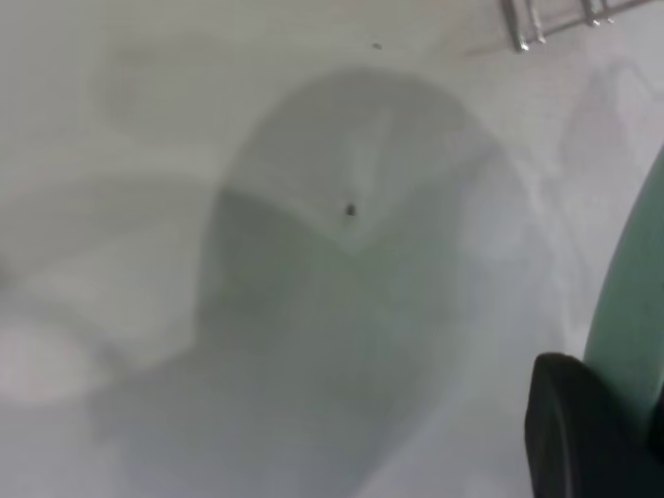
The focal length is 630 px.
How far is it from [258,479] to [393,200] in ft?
0.376

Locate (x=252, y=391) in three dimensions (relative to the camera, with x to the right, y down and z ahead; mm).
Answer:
(-27, 42, 197)

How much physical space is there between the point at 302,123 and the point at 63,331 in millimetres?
104

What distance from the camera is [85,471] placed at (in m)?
0.161

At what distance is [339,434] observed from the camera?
0.723ft

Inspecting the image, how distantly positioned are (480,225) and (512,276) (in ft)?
0.107

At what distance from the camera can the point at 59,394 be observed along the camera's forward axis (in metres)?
0.158

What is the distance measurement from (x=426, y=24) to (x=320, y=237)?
0.115m

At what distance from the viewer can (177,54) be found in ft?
0.616

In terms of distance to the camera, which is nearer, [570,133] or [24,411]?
[24,411]

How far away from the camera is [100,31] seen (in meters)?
0.172

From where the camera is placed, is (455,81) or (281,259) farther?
(455,81)

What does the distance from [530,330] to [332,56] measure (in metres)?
0.164

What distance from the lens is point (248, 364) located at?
197mm

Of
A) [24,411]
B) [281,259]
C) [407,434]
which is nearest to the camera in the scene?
[24,411]

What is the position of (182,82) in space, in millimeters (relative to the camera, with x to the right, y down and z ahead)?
(-46, -51, 188)

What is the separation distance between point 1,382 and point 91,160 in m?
0.059

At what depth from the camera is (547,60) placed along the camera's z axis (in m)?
0.341

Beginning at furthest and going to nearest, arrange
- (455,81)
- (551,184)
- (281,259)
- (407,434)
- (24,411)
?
(551,184) > (455,81) > (407,434) > (281,259) > (24,411)

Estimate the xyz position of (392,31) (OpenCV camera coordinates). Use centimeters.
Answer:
(2.2, -9.1, 25.7)

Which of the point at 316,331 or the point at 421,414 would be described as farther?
the point at 421,414

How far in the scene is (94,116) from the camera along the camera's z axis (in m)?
0.169

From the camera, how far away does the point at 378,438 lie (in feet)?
0.766
